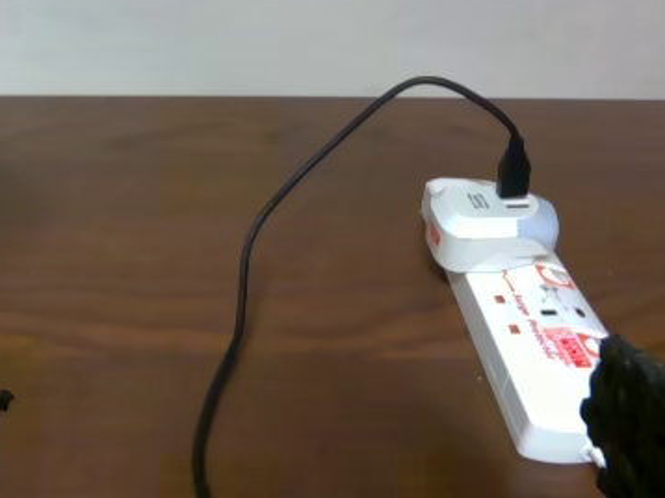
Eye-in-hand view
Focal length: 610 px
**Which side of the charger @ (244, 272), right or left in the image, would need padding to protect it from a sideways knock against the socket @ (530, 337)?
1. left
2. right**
2

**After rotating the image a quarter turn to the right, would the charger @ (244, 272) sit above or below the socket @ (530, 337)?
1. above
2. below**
1

